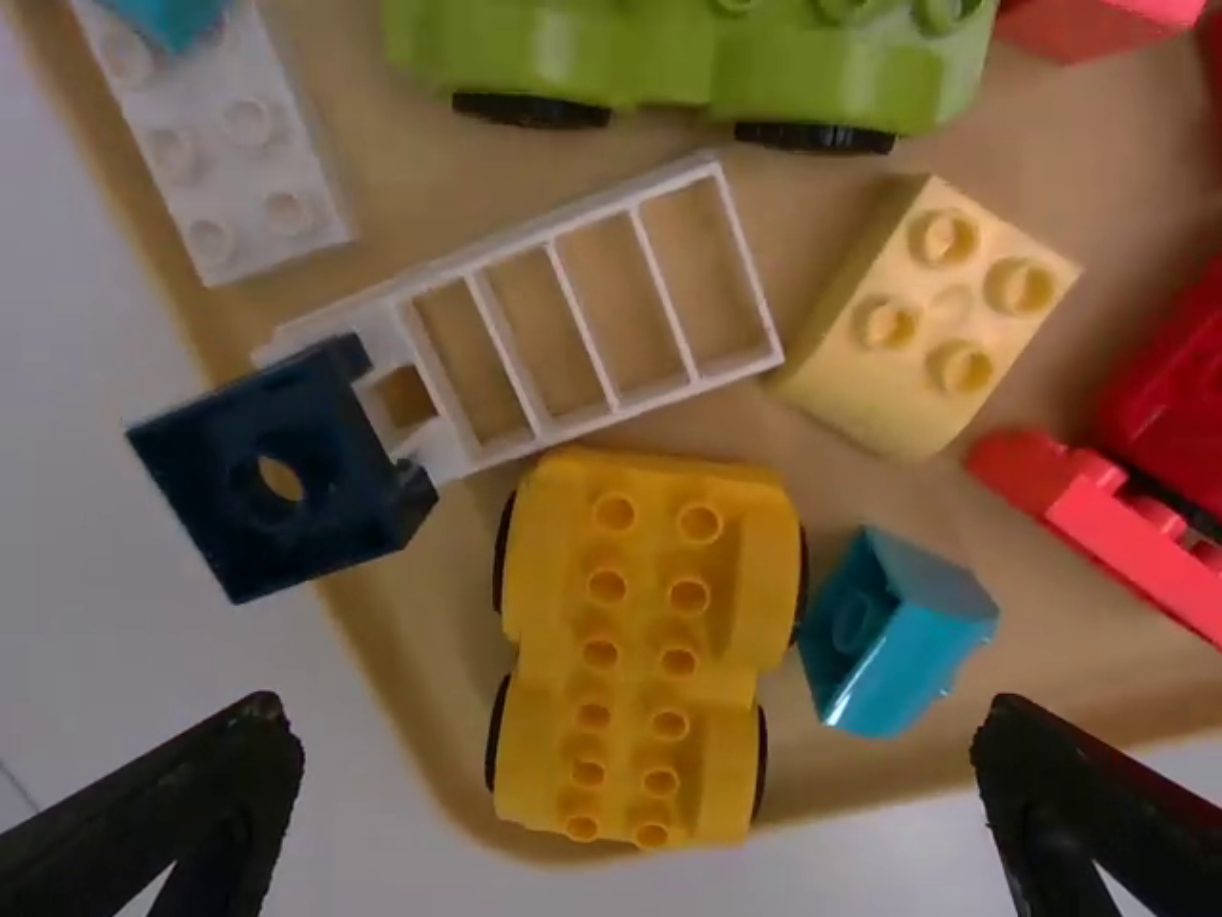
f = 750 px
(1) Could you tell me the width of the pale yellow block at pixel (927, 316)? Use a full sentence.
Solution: Width-wise, the pale yellow block at pixel (927, 316) comes in at 3.5 cm.
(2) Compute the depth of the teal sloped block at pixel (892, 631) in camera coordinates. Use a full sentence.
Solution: Seen from the camera, the teal sloped block at pixel (892, 631) lies at a depth of 14.7 cm.
